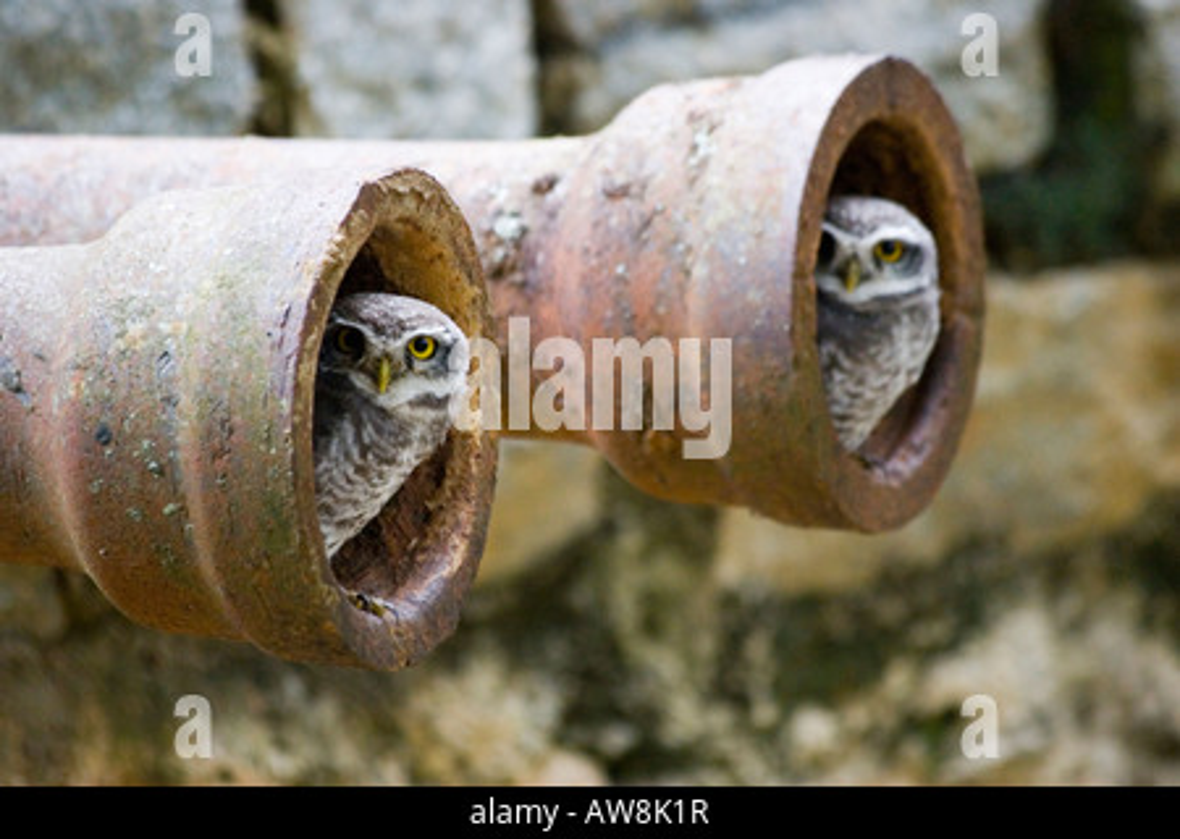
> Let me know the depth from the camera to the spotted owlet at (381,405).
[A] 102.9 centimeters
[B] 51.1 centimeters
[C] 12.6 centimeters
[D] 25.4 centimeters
[A] 102.9 centimeters
